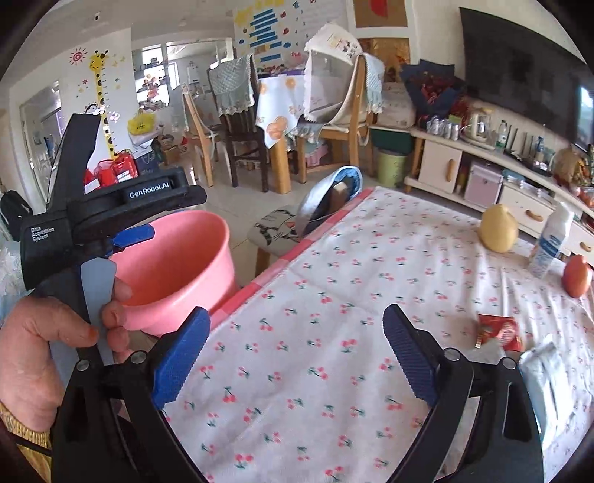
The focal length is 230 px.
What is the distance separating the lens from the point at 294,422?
153mm

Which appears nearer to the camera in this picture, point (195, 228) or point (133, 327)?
point (133, 327)

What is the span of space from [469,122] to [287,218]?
1250 mm

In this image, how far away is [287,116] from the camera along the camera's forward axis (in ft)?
3.87

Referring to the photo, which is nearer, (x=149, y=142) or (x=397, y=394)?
(x=397, y=394)

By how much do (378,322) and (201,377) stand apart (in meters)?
0.20

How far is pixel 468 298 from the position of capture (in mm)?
233

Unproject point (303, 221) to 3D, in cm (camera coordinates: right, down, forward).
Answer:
(1.1, -5.3, 48.7)

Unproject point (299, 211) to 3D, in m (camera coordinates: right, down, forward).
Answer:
(0.002, -0.071, 0.476)

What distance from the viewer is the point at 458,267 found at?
27.6 centimetres

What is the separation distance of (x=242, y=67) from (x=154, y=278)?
1216 millimetres

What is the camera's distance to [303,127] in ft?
4.32

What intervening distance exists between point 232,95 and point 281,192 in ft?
2.38

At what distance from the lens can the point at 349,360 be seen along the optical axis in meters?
0.20

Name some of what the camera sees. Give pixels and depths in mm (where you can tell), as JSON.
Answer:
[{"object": "white bottle", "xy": [550, 242]}, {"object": "table", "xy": [371, 260], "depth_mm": 306}, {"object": "red wrapper", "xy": [498, 331]}, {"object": "white packet", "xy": [542, 375]}, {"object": "yellow pear", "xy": [498, 230]}, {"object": "red apple", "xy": [577, 275]}]

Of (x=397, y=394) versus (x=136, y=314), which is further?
(x=136, y=314)

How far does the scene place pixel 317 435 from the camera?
142mm

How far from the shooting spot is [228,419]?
0.505 ft
